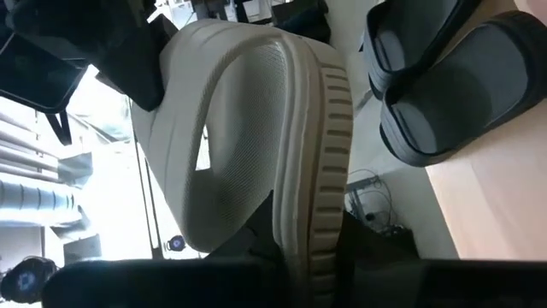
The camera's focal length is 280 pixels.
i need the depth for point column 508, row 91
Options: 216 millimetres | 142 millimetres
216 millimetres
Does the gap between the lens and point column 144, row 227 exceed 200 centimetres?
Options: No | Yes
Yes
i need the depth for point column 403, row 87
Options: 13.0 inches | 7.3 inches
13.0 inches
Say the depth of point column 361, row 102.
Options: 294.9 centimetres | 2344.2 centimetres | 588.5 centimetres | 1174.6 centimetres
294.9 centimetres
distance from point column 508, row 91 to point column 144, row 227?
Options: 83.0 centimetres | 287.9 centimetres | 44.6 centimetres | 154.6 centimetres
287.9 centimetres
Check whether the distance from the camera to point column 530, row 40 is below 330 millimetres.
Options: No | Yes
Yes
